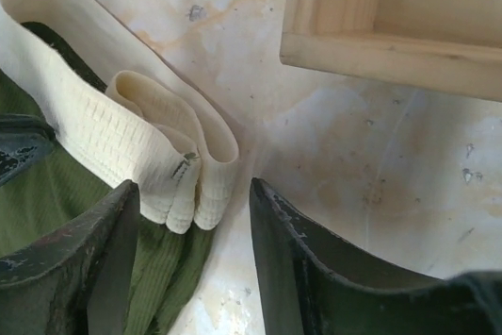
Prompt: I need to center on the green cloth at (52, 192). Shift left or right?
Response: Left, no doubt.

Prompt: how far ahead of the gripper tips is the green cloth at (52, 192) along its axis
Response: Around 2.1 centimeters to go.

